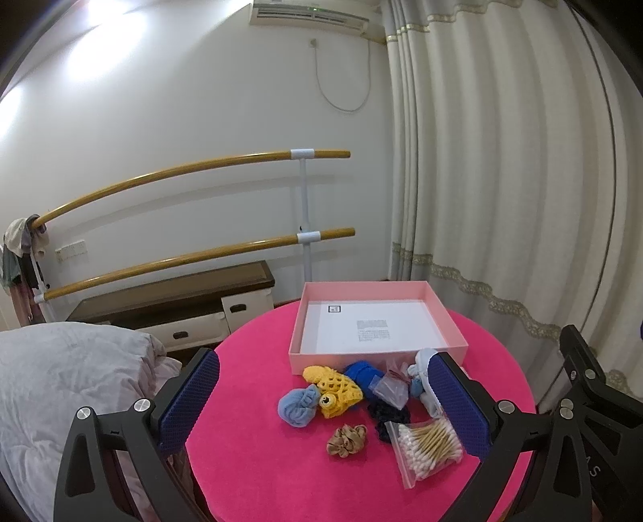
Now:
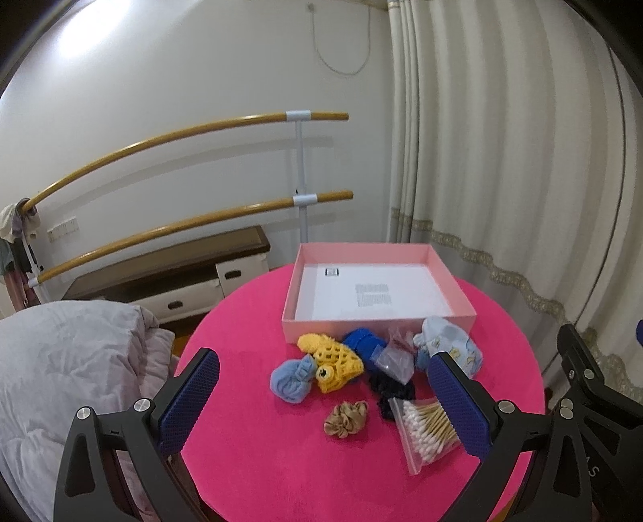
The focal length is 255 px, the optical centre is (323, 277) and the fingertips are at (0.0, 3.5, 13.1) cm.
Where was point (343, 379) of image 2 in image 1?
[344, 405]
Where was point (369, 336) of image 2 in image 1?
[367, 367]
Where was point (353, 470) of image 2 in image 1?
[352, 486]
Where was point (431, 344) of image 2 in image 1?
[423, 374]
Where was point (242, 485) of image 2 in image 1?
[250, 498]
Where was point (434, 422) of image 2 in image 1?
[427, 442]
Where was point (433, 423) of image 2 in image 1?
[426, 443]
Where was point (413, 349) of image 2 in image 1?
[407, 379]
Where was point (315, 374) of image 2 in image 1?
[319, 401]
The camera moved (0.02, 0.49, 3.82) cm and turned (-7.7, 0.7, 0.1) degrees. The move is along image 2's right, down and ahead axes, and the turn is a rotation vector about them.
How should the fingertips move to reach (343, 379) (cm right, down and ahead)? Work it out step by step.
Match in image 1: (344, 405)
Lens distortion: too large to triangulate
Depth ≈ 29.3 cm
Right of the camera ≈ 2.5 cm
Down from the camera ≈ 12.3 cm
From the fingertips = (right, down, depth) − fingertips = (2.5, 12.3, 29.3) − (0.0, 3.5, 13.1) = (2.5, 8.8, 16.2) cm
Between the fingers? no
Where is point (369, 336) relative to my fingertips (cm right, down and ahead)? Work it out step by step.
Match in image 1: (367, 367)
Lens distortion: small
With the camera's turn undone = (367, 367) rotated by (7.7, -0.7, -0.1) degrees = (362, 330)
Disparity in x = 362 − 369 = -7 px, too small to triangulate
Depth ≈ 32.6 cm
Right of the camera ≈ 6.0 cm
Down from the camera ≈ 7.7 cm
From the fingertips = (right, down, depth) − fingertips = (6.0, 7.7, 32.6) − (0.0, 3.5, 13.1) = (6.0, 4.2, 19.5) cm
Between the fingers? no
